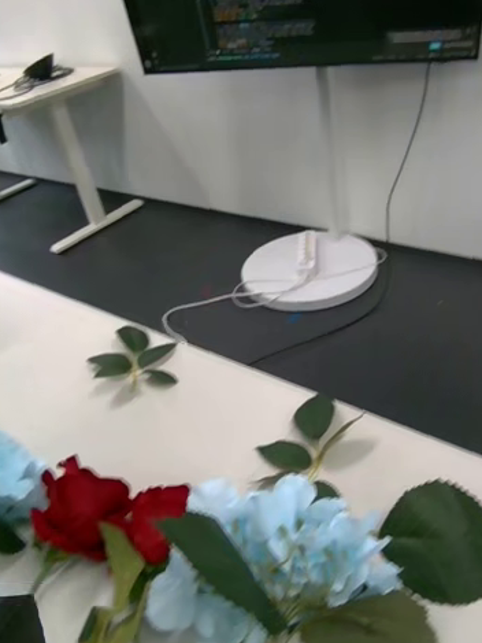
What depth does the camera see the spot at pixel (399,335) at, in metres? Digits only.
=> 1.78
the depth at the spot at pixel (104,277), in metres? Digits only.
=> 2.50
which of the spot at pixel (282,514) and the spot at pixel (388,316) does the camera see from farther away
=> spot at pixel (388,316)
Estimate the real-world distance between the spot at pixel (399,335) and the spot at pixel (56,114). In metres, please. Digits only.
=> 1.93
